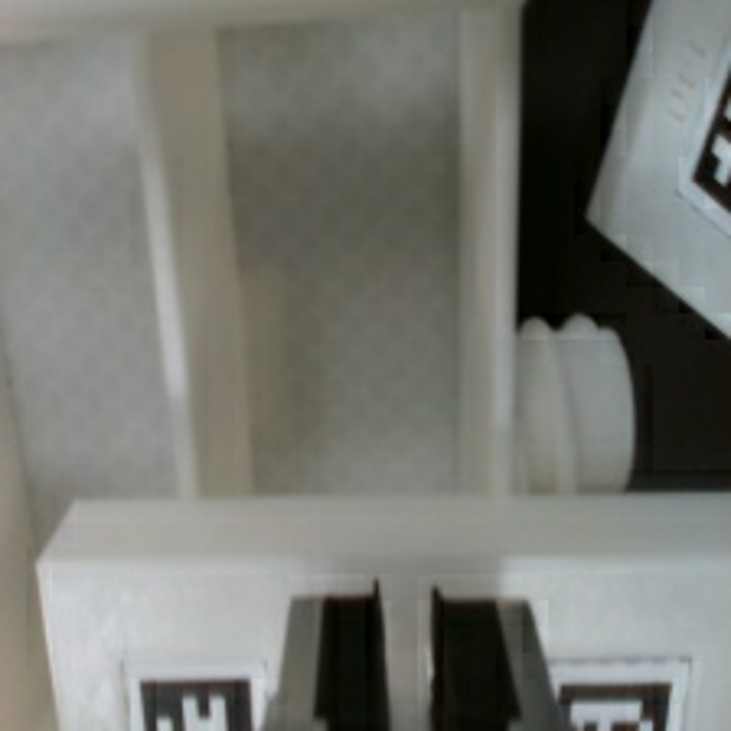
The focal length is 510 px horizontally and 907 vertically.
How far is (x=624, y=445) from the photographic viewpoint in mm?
106

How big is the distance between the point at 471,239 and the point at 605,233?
0.031m

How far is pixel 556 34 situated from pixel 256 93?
74 millimetres

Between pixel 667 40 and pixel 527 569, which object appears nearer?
pixel 527 569

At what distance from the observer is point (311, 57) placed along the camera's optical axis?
0.128m

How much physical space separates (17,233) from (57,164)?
0.053ft

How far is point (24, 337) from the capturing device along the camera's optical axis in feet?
0.464

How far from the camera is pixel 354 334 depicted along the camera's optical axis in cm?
14.1

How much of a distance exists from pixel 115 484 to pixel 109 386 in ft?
0.056

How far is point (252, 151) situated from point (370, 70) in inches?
1.27

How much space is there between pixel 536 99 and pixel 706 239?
0.043m

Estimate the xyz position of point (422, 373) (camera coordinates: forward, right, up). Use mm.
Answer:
(143, 14, -2)

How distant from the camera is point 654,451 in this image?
145 millimetres

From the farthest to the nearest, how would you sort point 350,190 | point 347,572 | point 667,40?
point 350,190 > point 667,40 > point 347,572

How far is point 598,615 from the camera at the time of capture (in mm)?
75

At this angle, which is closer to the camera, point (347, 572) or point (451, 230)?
point (347, 572)

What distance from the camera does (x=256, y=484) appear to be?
5.90 inches

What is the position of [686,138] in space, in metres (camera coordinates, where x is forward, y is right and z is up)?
(0.117, 0.071, 0.028)

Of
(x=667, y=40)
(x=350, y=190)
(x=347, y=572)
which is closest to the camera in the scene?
(x=347, y=572)

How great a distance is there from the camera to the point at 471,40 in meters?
0.125

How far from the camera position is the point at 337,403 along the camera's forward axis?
0.145 metres

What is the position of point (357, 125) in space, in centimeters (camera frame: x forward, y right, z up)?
(13.1, -0.3, 3.3)

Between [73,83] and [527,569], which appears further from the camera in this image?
[73,83]
